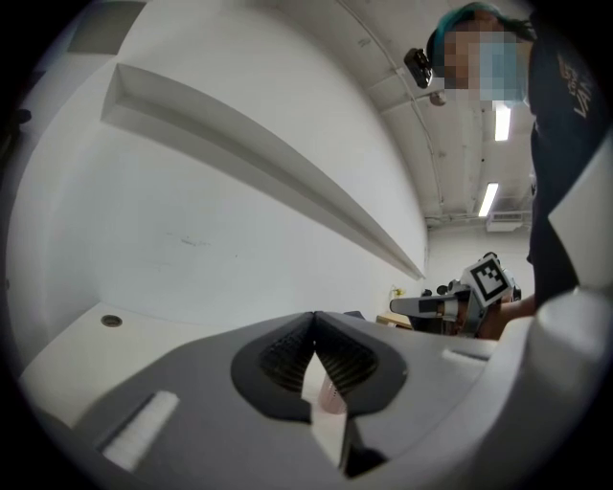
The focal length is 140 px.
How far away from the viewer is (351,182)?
763 millimetres

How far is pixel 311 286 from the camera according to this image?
2.515 ft

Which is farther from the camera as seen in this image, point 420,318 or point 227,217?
point 227,217

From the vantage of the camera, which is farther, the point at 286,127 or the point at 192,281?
the point at 286,127

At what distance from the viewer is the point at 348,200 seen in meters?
0.791

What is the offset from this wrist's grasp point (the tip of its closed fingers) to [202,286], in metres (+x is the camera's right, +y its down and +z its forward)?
(-0.375, 0.097, 0.319)

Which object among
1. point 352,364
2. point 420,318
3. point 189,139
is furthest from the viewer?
point 189,139

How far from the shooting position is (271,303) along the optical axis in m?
0.604

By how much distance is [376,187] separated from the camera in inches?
39.65

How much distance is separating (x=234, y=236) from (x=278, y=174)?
1.187ft

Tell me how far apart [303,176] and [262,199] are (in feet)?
0.763

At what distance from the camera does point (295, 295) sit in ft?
2.273

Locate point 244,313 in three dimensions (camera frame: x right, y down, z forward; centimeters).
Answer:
(-25.3, 28.0, 52.0)

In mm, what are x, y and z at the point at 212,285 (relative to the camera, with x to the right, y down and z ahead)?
(-342, 150, 452)

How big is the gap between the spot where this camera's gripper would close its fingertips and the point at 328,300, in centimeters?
80.8

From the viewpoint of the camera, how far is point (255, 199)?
0.578 m

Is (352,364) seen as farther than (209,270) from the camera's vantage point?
No

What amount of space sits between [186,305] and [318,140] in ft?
2.826

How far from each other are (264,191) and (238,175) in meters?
0.131

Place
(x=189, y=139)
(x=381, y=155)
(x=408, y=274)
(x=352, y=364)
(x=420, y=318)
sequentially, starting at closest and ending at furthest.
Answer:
(x=352, y=364)
(x=420, y=318)
(x=189, y=139)
(x=381, y=155)
(x=408, y=274)

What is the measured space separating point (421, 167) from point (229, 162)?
3024 mm

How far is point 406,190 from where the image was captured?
1810mm

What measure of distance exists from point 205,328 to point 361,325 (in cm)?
57.9

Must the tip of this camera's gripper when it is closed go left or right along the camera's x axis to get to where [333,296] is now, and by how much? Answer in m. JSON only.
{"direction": "right", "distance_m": 0.159}

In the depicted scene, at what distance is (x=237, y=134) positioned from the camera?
1.501 ft

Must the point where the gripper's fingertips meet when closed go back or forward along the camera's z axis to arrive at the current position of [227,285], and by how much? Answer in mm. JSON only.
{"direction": "forward", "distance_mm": 378}

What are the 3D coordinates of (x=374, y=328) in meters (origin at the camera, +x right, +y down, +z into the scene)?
(0.042, 0.053, 0.078)
